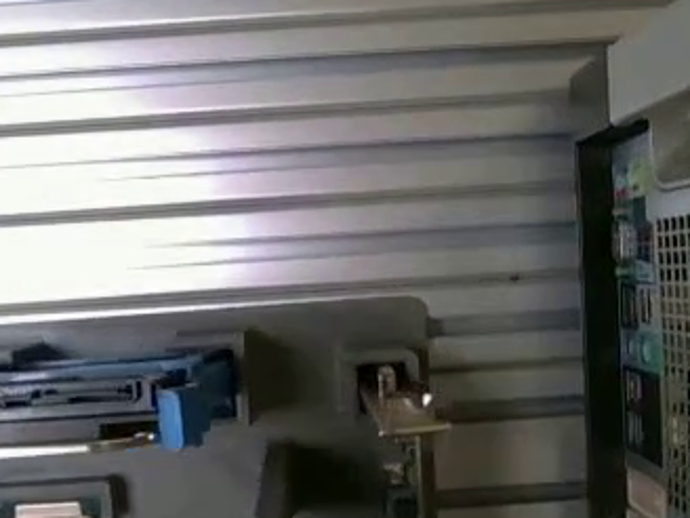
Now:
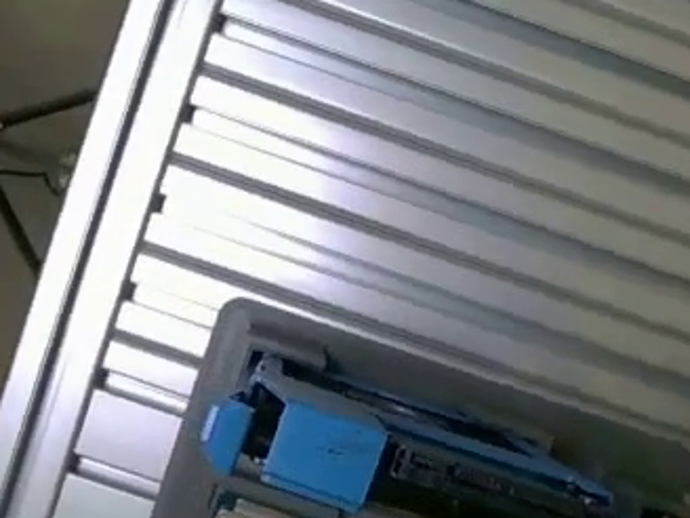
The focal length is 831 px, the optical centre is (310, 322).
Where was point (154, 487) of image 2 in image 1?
out of view
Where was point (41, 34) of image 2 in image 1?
out of view
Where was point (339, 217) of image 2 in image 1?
[15, 221]
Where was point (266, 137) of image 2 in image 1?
out of view
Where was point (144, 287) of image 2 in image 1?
out of view
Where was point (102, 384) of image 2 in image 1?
out of view
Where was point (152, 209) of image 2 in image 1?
out of view
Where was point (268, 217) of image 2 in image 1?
out of view
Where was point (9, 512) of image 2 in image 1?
out of view
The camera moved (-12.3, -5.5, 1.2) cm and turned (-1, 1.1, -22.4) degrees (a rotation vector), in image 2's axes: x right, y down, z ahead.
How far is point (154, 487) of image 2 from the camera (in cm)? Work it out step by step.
Same point in image 1: out of view, so can't triangulate
Depth by eye ≈ 36.5 cm
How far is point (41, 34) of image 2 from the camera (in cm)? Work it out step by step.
Same point in image 1: out of view, so can't triangulate
Depth by eye ≈ 118.6 cm
